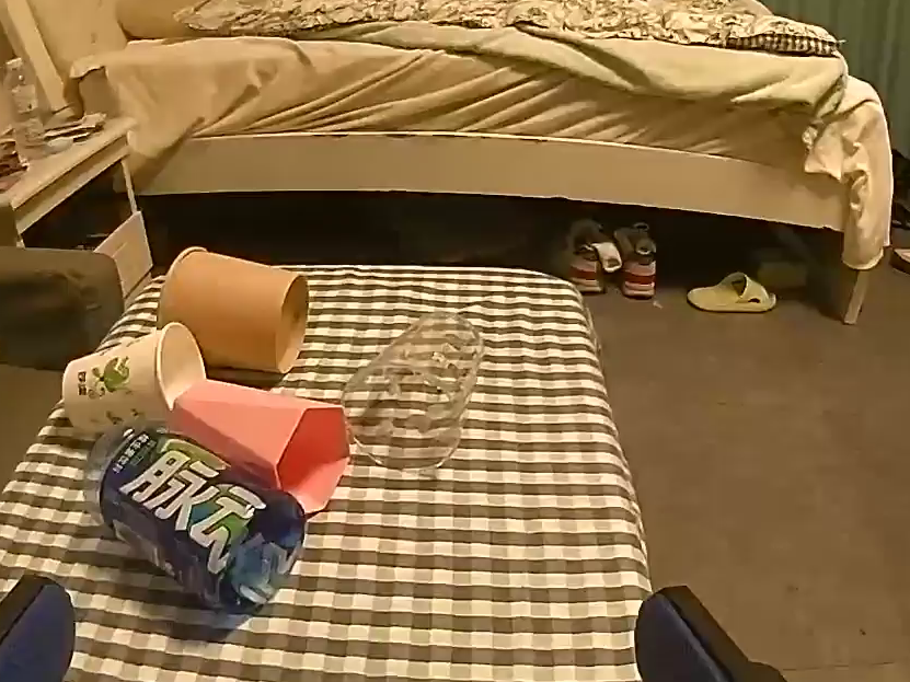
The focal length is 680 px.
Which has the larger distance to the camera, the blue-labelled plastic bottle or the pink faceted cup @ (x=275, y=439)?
the pink faceted cup
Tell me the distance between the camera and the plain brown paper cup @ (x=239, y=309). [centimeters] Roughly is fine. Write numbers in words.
forty-five centimetres
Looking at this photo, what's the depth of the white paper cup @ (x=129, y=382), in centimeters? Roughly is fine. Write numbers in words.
forty centimetres
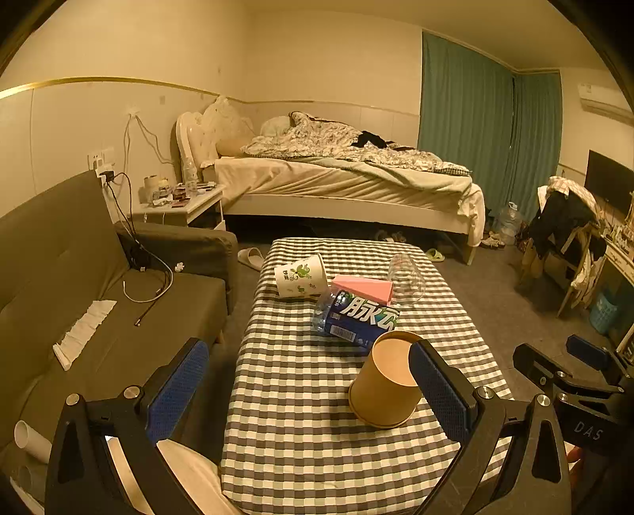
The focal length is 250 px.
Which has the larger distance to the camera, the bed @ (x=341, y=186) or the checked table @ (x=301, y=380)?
the bed
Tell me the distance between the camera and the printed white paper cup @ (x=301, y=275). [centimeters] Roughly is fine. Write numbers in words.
thirty-nine centimetres
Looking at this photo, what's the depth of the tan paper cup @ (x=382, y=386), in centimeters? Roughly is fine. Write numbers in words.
twenty centimetres
